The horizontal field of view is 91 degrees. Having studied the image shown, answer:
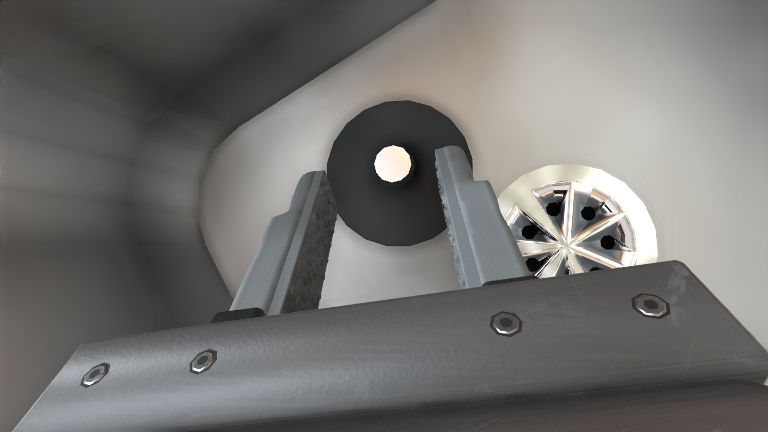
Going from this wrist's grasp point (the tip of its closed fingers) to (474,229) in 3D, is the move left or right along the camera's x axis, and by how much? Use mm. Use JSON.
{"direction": "right", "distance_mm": 23}

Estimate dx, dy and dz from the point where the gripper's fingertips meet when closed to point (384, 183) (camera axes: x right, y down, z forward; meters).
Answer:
(0.000, -0.002, 0.037)

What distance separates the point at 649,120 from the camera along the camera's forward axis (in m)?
0.195

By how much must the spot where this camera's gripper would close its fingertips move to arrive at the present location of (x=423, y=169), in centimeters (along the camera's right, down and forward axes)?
(2.1, -1.1, 4.9)

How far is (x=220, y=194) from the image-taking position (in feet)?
0.726

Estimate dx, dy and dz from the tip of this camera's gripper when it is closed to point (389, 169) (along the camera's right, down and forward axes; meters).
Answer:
(0.003, -0.009, 0.032)

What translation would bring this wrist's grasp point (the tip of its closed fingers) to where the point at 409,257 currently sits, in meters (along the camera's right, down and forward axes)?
(0.014, 0.037, 0.056)

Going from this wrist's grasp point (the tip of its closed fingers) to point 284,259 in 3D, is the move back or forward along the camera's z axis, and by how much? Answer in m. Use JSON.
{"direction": "back", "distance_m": 0.047}

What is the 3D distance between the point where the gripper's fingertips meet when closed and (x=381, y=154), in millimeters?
37

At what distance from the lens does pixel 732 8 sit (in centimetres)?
19.3

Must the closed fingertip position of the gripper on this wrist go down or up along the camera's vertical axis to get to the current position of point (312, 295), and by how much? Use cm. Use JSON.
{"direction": "down", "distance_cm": 3.7}

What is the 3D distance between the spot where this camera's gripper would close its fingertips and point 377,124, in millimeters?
67

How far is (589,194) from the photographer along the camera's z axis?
0.647 feet

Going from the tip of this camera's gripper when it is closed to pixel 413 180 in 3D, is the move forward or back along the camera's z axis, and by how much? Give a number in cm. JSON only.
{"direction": "forward", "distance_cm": 5.0}

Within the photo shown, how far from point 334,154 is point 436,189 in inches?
2.38

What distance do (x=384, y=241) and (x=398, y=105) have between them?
0.247 ft

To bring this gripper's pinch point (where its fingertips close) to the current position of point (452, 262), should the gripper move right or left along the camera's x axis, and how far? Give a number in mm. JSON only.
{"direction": "right", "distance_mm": 37}

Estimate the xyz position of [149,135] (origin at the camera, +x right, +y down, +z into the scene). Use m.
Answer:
(-0.123, -0.042, 0.199)

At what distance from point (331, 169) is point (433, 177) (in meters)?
0.057

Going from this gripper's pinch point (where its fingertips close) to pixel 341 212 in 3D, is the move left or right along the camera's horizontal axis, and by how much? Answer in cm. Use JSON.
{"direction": "left", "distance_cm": 2.4}
